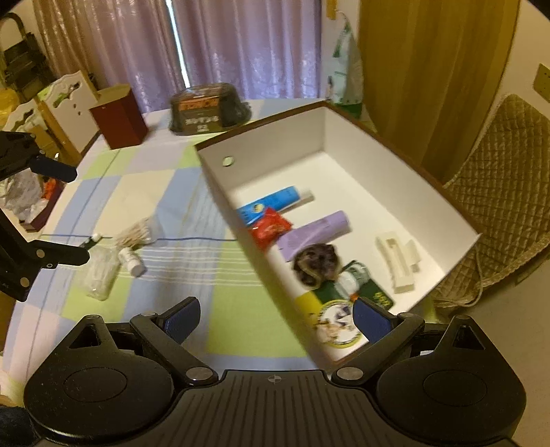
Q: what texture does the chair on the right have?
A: Woven, wicker-like
Q: How far off is the box located at (271, 144) from whoever took this picture? Round it.
A: 0.43 m
Q: Estimate the distance between the camera and the desk located at (144, 185). Round it.
A: 0.49 m
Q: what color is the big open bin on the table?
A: The big open bin is white.
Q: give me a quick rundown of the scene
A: A table by a curtained window holds a large open bin with a mix of small colorful items inside. A few more small items lie on the tabletop to the left, with a dark box and a dark rounded item toward the back. Chairs stand around the table, and black gripper parts show at the bottom and left edges.
